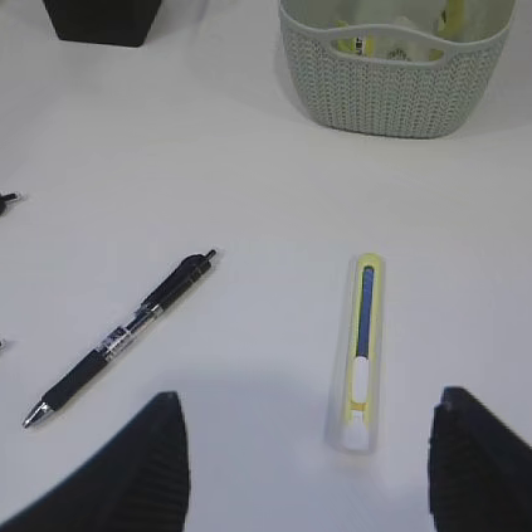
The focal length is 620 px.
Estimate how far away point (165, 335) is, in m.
0.371
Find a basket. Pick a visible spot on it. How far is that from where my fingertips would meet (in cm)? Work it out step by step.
Where the fingertips would meet: pixel (303, 407), depth ≈ 12.1 cm
Basket: pixel (354, 93), depth ≈ 41.3 cm
Forward = object depth − fingertip depth = 41.3 − 12.1 = 29.2 cm
Right of the fingertips ≈ 3.1 cm
Down from the fingertips ≈ -14.9 cm
Straight-line distance = √(forward² + right² + down²) = √(29.2² + 3.1² + (-14.9)²) = 32.9 cm
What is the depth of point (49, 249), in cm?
40.7
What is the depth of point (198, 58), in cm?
50.6
